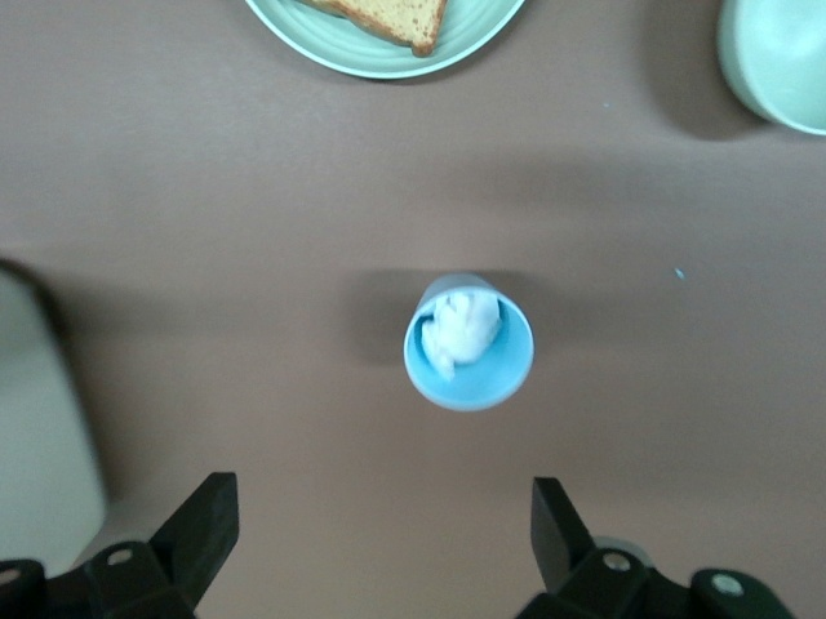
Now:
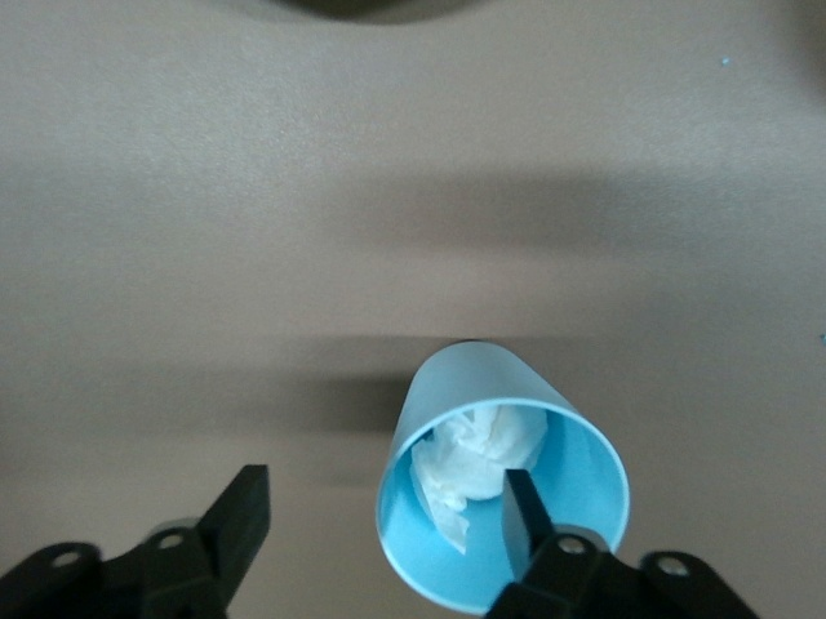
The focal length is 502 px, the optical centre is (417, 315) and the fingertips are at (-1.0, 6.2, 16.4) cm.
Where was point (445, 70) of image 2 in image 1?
[442, 110]
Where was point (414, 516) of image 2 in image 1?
[425, 365]
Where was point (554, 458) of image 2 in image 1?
[503, 336]
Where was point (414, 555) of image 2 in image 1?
[427, 381]
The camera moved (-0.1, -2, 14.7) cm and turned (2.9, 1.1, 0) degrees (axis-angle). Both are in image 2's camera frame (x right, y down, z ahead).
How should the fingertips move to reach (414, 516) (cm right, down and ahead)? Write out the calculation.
In image 1: (425, 365)
Lens distortion: small
Corrected for the turn = (425, 365) rotated by (-2.9, -1.1, 0) degrees = (415, 391)
Shift in y = 391 - 516 = -125 px
Pixels from centre = 391 - 315 = 76 px
Depth = (focal length · move down - pixels from centre · move ahead) / shift = (502 · (-2) - 76 · 14.7) / (-125) = (-1004 - 1117.2) / (-125) = -2121.2 / (-125) = 17.0 cm
Right of the camera = (x - centre x) · depth / focal length = (414 - 417) · 17.0 / 502 = -0.1 cm
Down from the camera = (y - centre y) · depth / focal length = (516 - 315) · 17.0 / 502 = 6.8 cm
From the fingertips = (right, down, depth) - fingertips = (-0.1, 6.8, 17.0) - (-1.0, 6.2, 16.4) = (0.9, 0.6, 0.6) cm
Would the fingertips close on that exact spot? maybe
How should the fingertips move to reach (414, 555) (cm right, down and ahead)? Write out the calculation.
In image 1: (427, 381)
Lens distortion: small
Corrected for the turn = (427, 381) rotated by (-2.9, -1.1, 0) degrees = (417, 407)
Shift in y = 407 - 555 = -148 px
Pixels from centre = 407 - 315 = 92 px
Depth = (focal length · move down - pixels from centre · move ahead) / shift = (502 · (-2) - 92 · 14.7) / (-148) = (-1004 - 1352.4) / (-148) = -2356.4 / (-148) = 15.9 cm
Right of the camera = (x - centre x) · depth / focal length = (414 - 417) · 15.9 / 502 = -0.1 cm
Down from the camera = (y - centre y) · depth / focal length = (555 - 315) · 15.9 / 502 = 7.6 cm
From the fingertips = (right, down, depth) - fingertips = (-0.1, 7.6, 15.9) - (-1.0, 6.2, 16.4) = (0.9, 1.4, -0.5) cm
Would the fingertips close on that exact spot? maybe
